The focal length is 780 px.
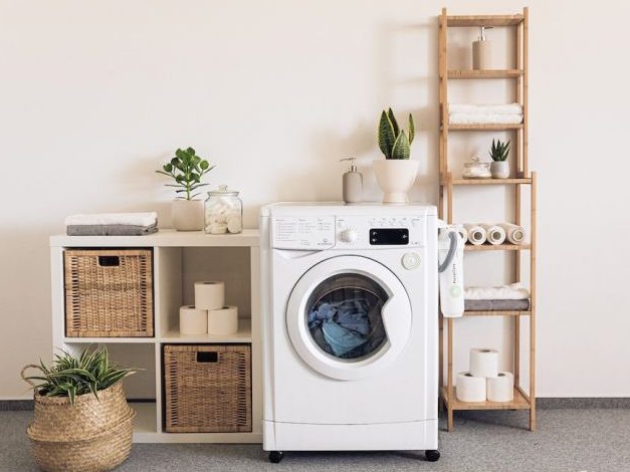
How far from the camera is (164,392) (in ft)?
9.49

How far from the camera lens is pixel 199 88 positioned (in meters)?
3.22

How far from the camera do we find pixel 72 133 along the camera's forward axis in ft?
10.7

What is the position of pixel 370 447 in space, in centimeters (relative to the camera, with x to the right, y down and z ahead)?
(19, 72, 265)

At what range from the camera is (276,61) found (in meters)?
3.21

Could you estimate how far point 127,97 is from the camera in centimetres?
323

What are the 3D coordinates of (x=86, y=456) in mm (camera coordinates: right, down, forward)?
(-738, 714, 2543)

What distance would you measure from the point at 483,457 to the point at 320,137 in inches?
55.4

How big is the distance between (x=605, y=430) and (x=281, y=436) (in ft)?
4.10

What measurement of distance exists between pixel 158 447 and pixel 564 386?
1666mm

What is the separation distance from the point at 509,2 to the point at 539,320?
1.32 m

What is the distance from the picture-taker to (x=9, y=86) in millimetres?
3243

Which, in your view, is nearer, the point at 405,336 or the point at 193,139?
the point at 405,336

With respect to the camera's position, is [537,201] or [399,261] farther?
[537,201]

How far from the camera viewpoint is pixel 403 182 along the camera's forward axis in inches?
119

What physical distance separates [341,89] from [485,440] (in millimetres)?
1491

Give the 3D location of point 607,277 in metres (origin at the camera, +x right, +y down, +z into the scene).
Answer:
(1.21, 0.17, 3.21)

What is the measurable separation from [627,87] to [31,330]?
2.67 metres

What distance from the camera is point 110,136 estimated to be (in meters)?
3.25

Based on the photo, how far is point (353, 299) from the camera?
262 cm
